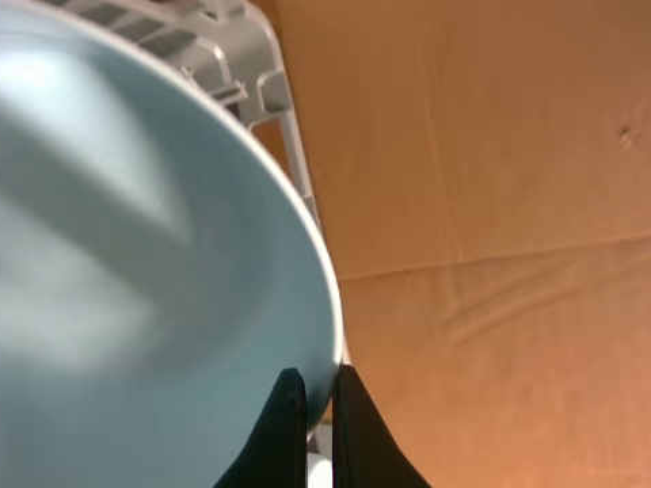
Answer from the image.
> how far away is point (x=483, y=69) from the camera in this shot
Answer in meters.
0.502 meters.
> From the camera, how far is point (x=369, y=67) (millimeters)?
549 millimeters.
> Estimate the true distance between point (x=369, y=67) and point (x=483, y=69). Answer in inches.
5.4 inches.
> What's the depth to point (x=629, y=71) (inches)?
17.8 inches.
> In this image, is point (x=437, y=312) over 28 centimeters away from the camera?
Yes.
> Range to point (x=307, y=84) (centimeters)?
58.3 centimeters.
